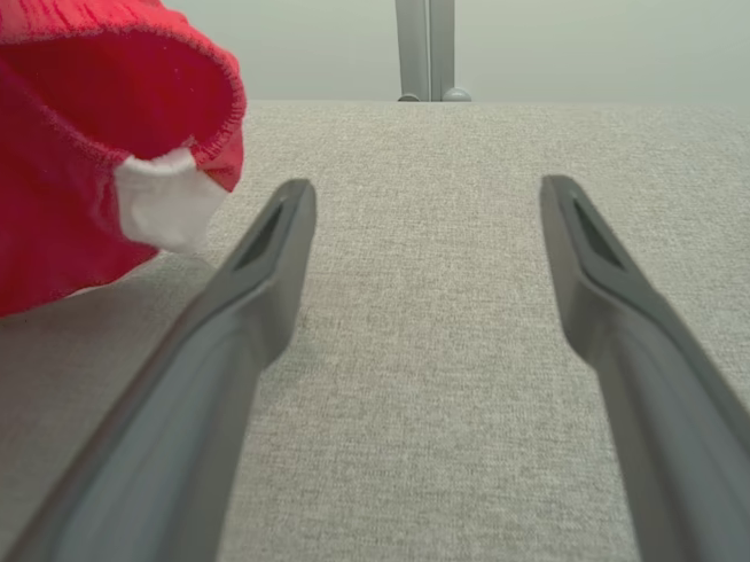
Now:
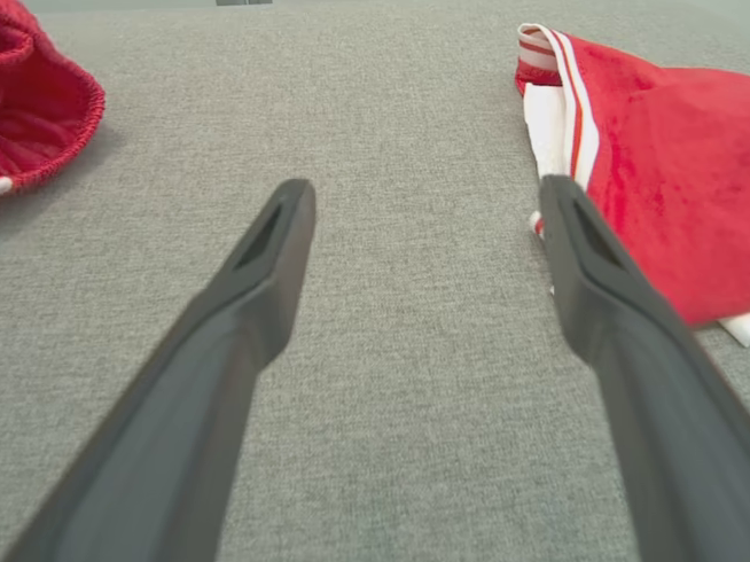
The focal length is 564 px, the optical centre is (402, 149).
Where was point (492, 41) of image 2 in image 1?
[746, 172]
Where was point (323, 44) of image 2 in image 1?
[552, 162]
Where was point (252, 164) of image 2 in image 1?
[503, 317]
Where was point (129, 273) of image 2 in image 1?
[383, 447]
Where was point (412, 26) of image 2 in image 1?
[646, 147]
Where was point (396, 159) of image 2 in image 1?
hidden
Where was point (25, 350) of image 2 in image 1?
[280, 534]
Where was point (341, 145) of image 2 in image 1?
hidden
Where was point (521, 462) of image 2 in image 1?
out of view
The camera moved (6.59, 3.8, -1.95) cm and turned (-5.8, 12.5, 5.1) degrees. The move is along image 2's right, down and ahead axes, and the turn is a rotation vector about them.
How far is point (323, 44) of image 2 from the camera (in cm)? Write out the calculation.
Match in image 1: (552, 162)
Lens distortion: small
Without the rotation = (552, 162) rotated by (5.8, -12.5, -5.1) degrees = (424, 98)
Shift in x = 424 - 323 = 101 px
Pixels from centre = 424 - 402 = 22 px
Depth = (focal length · move right - pixels from centre · move ahead) / shift = (564 · 6.59 - 22 · (-1.95)) / 101 = (3716.76 - (-42.9)) / 101 = 3759.66 / 101 = 37.2 cm
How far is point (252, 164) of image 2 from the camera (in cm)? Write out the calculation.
Match in image 1: (503, 317)
Lens distortion: small
Without the rotation = (503, 317) rotated by (5.8, -12.5, -5.1) degrees = (389, 250)
Shift in x = 389 - 252 = 137 px
Pixels from centre = 389 - 402 = -13 px
Depth = (focal length · move right - pixels from centre · move ahead) / shift = (564 · 6.59 - (-13) · (-1.95)) / 137 = (3716.76 - 25.35) / 137 = 3691.41 / 137 = 26.9 cm
